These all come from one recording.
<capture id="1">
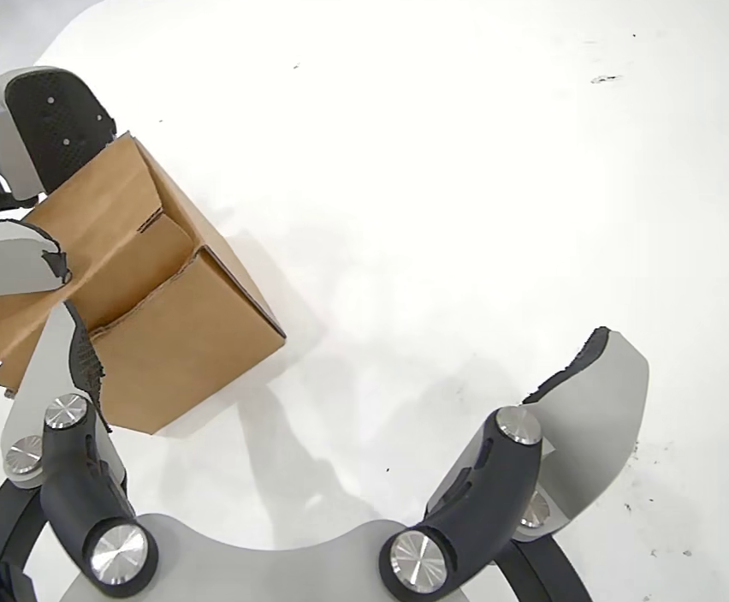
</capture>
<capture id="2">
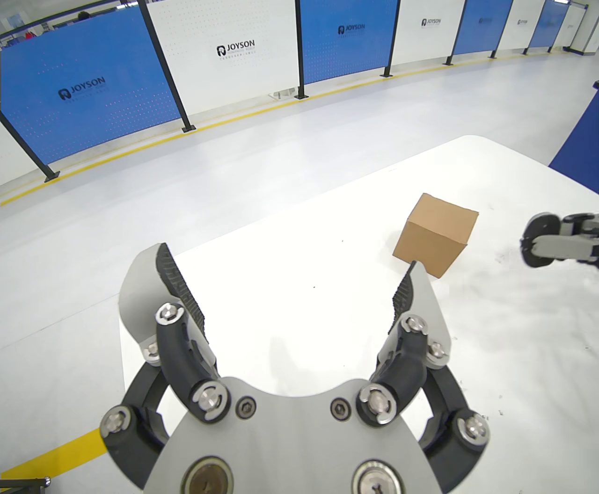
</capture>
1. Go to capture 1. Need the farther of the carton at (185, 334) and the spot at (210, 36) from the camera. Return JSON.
{"estimate": "spot at (210, 36)"}
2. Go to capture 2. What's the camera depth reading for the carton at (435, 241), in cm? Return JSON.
{"estimate_cm": 31.3}
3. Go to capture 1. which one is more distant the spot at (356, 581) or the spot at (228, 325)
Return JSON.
{"estimate": "spot at (228, 325)"}
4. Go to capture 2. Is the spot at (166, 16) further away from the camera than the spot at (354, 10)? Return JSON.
{"estimate": false}
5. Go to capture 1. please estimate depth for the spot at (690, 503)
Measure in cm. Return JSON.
{"estimate_cm": 13.9}
